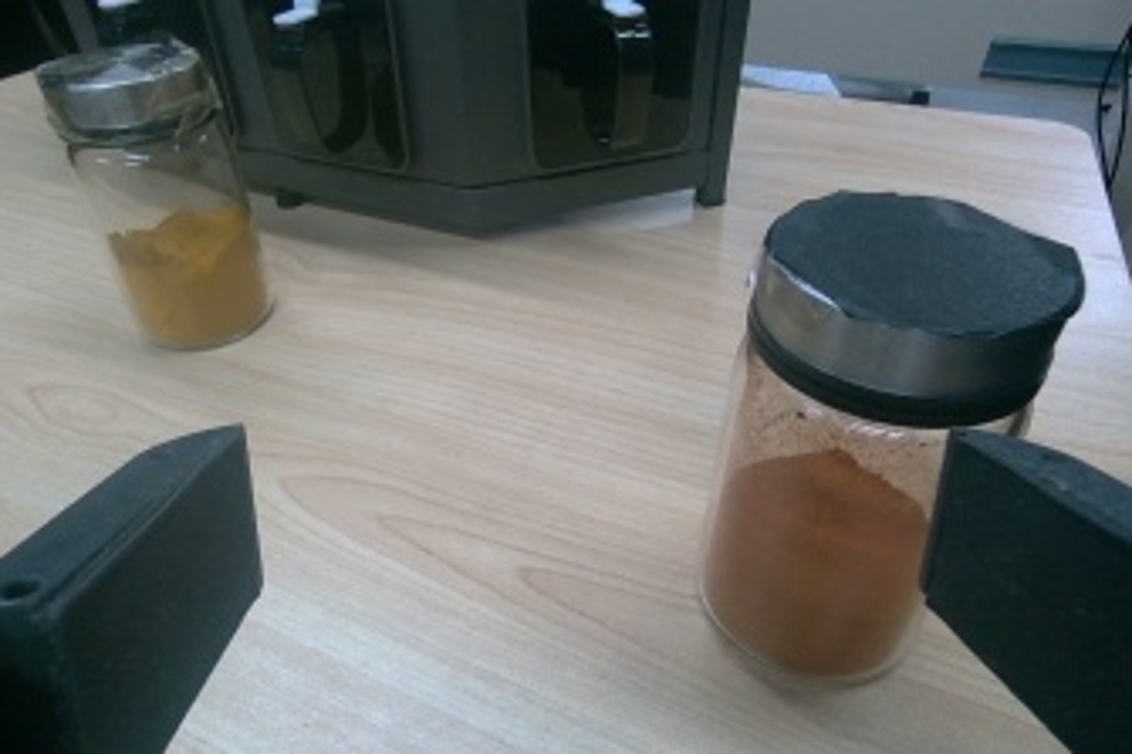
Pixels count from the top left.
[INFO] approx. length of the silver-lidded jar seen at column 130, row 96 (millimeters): 126
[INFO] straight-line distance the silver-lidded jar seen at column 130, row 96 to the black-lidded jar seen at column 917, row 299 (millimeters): 279
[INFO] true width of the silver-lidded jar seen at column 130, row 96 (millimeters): 62
